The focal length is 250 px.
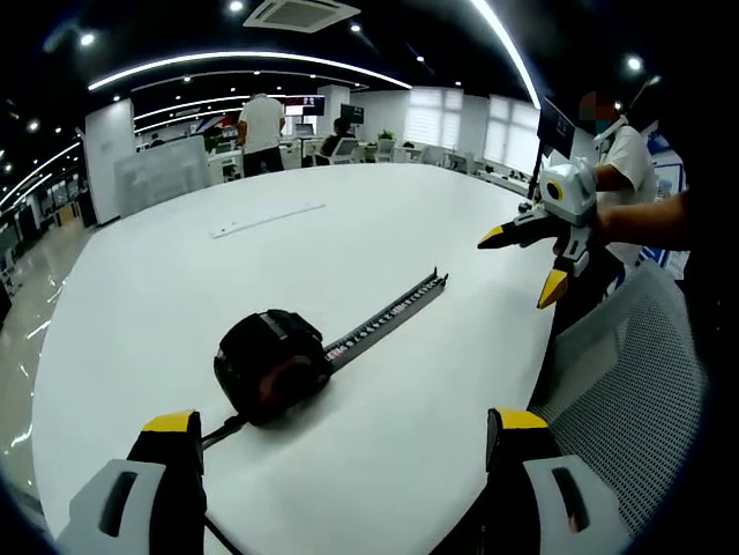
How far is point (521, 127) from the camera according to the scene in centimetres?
321.8

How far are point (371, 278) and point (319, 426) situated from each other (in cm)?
21.7

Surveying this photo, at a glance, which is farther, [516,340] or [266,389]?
[516,340]

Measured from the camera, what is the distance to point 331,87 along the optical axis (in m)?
4.713

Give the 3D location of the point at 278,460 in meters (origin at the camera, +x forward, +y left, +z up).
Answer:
(0.151, 0.061, -0.128)

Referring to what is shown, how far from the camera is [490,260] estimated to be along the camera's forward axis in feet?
1.353

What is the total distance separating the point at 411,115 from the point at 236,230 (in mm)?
6501

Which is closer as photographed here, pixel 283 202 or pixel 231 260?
pixel 231 260

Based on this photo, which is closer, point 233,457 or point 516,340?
point 233,457

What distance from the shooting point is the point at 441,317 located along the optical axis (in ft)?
0.943

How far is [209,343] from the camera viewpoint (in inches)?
9.24

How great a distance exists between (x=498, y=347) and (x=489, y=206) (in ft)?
2.264

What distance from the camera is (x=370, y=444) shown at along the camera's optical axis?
0.551 ft

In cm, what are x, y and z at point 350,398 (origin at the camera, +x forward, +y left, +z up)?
(20.2, 0.7, -9.1)

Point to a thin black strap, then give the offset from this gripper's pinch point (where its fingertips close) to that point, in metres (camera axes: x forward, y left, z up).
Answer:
(225, 430), offset (0.048, 0.116, -0.057)

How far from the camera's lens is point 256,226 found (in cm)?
48.8

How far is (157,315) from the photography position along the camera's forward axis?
0.852 feet

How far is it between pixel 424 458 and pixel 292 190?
784 mm
